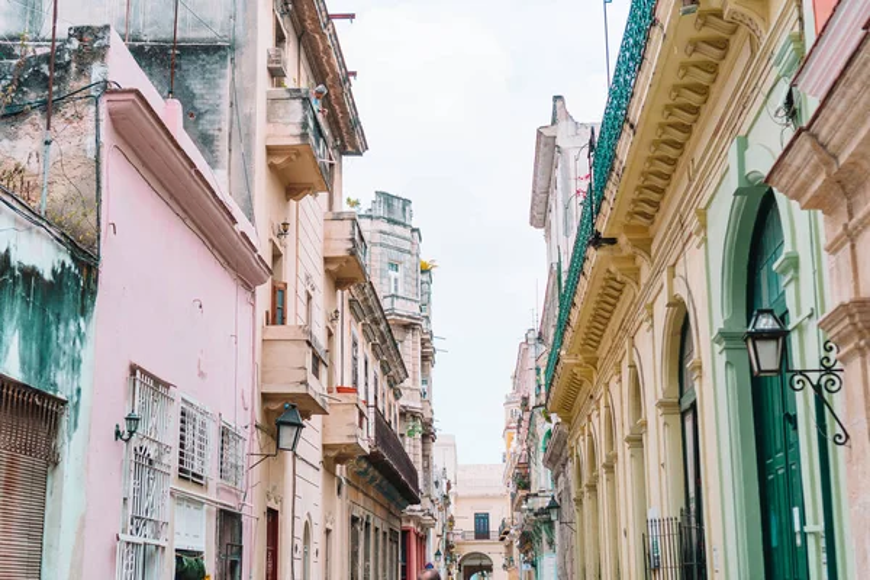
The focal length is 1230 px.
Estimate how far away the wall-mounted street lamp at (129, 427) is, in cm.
936.7
